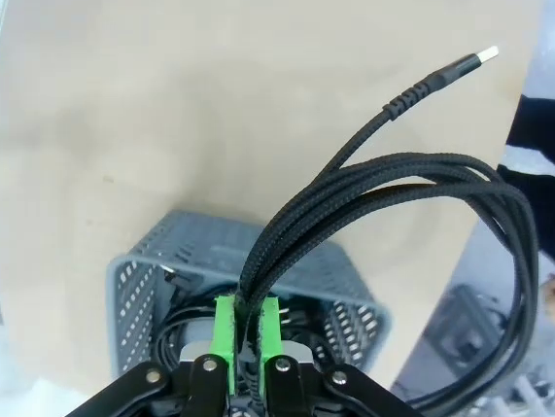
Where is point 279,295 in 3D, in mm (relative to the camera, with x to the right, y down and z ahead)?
(2, 96, 387)

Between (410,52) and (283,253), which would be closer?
(283,253)

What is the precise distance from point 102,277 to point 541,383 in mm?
2671

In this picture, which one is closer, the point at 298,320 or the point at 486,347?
the point at 298,320

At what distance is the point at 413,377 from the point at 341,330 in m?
1.571

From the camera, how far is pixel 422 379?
1586 mm

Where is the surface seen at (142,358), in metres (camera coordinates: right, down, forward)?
(-0.157, 0.170, 0.362)

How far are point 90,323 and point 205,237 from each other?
0.808 ft

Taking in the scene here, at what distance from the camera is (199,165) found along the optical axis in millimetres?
341

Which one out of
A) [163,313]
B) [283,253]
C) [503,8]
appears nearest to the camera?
[283,253]

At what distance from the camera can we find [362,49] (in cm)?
30.4

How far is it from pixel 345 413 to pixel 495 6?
1.304 feet

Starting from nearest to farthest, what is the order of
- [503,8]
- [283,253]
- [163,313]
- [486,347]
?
[283,253]
[503,8]
[163,313]
[486,347]

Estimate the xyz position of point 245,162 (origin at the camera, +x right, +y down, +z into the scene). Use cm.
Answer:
(-3.1, -4.4, 34.1)

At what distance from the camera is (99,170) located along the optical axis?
0.340 metres

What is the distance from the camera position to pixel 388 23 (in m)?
0.295

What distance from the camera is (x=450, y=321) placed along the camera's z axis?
4.664 feet

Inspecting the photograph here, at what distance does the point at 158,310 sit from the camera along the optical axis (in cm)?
39.0

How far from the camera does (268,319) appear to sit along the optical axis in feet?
0.409

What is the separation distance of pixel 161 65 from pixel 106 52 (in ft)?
0.206

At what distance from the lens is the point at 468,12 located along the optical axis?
0.286 m

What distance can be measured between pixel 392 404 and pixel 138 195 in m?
0.328

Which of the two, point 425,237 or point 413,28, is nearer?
point 413,28
